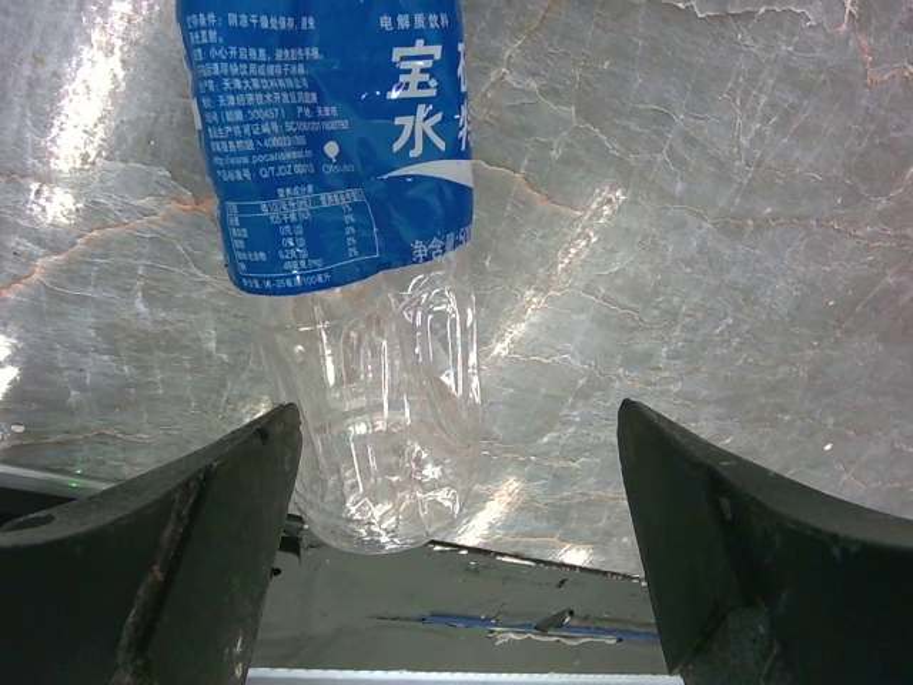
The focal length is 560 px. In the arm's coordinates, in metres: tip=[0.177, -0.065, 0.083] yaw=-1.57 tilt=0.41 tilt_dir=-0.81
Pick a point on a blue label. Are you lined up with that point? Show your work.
Blue label: pixel (331, 106)
Where the gripper would land: (397, 288)
Error right in the image ≈ -0.021 m
Error up in the image ≈ 0.075 m
Image right, in the arm's axes = (cos(yaw), sin(yaw)) = (cos(-1.57), sin(-1.57)) = (0.001, -1.000)
Image up, in the arm's axes = (-sin(yaw), cos(yaw)) = (1.000, 0.001)
Move = error right × image right + error up × image up = -0.021 × (0.001, -1.000) + 0.075 × (1.000, 0.001) = (0.075, 0.021) m
Target = tip + move = (0.177, -0.065) + (0.075, 0.021) = (0.252, -0.044) m
Distance to move = √(0.075² + 0.021²) = 0.078 m
Lined up (within 0.02 m)? 0.078 ≥ 0.02, so no
